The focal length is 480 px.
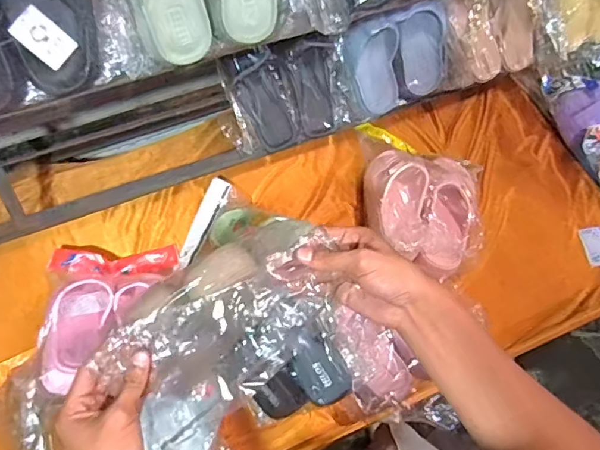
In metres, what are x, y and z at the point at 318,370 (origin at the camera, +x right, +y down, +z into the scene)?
(0.026, 0.208, 0.678)

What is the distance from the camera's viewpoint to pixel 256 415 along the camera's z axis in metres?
0.737

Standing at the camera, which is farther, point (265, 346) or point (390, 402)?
point (390, 402)

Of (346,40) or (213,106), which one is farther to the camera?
(213,106)

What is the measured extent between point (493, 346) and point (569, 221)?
0.629m

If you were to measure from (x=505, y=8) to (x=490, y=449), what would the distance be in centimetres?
77.8

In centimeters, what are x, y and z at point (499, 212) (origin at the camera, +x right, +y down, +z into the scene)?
(39.6, -2.5, 95.5)

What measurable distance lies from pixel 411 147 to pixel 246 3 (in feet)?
1.737

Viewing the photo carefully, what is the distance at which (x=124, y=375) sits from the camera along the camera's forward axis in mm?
426

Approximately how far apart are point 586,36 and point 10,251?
1.177m

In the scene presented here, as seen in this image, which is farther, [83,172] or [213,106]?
[213,106]

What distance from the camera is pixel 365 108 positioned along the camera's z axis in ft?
2.823

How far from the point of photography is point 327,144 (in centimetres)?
99.2

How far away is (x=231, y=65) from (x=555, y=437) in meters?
0.666

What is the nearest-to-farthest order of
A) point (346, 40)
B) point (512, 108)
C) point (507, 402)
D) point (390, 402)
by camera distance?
point (507, 402) < point (390, 402) < point (346, 40) < point (512, 108)

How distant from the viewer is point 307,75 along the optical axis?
823 mm

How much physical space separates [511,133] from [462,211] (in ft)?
0.915

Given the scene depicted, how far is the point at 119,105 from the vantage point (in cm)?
105.3

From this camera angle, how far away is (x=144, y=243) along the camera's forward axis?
87.2 centimetres

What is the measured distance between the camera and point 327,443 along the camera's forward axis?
2.470ft

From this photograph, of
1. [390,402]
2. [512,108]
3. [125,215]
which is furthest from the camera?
[512,108]

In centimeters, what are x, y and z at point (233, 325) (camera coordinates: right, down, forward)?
(-6.0, 9.2, 43.0)

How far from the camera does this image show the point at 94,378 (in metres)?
0.431
